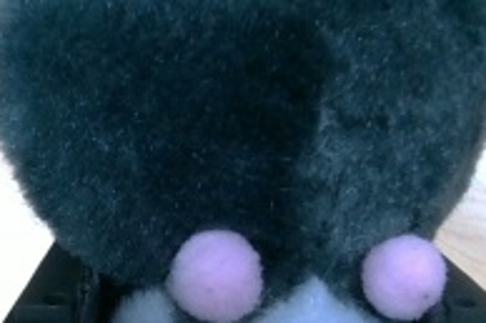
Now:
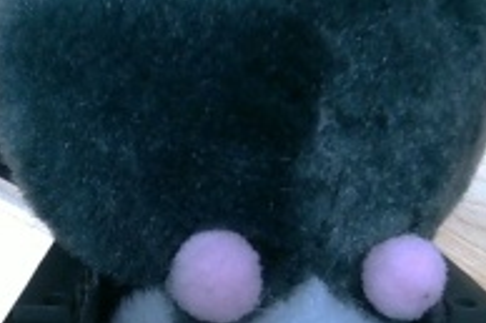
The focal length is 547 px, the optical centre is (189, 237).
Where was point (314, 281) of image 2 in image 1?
moved
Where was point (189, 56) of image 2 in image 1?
moved
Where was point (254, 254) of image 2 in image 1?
moved
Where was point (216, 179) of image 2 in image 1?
moved
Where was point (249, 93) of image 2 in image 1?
moved
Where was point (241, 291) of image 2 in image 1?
moved
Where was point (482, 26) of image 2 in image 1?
on the gripper
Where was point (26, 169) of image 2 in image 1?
on the gripper
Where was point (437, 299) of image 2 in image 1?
on the gripper
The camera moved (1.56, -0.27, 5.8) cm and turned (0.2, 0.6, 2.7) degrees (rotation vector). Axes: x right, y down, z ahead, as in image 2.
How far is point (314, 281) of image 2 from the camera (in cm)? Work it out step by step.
Same point in image 1: it moved, so can't triangulate
Estimated depth: about 7.6 cm
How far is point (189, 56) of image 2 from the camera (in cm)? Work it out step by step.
Same point in image 1: it moved, so can't triangulate
Estimated depth: about 6.6 cm
